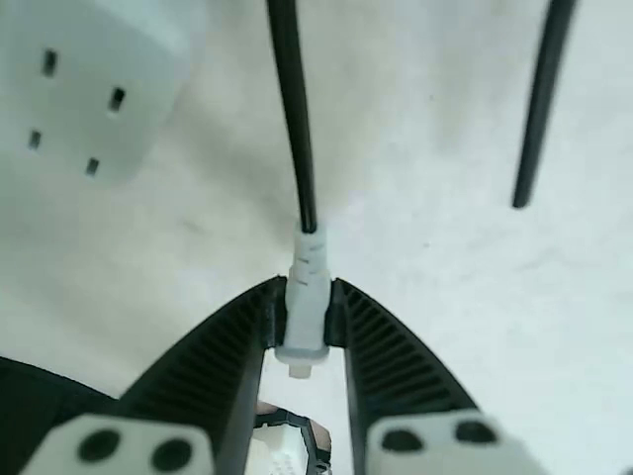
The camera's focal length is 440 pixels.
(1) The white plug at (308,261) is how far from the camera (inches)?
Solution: 4.7 inches.
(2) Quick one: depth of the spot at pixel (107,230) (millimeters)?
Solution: 148 millimeters.
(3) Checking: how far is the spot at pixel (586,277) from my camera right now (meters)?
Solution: 0.131 meters.
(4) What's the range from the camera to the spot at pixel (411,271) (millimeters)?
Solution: 141 millimeters.
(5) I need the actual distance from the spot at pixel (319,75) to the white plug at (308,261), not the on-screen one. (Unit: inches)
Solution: 1.9 inches.
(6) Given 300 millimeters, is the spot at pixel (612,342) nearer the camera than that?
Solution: Yes.
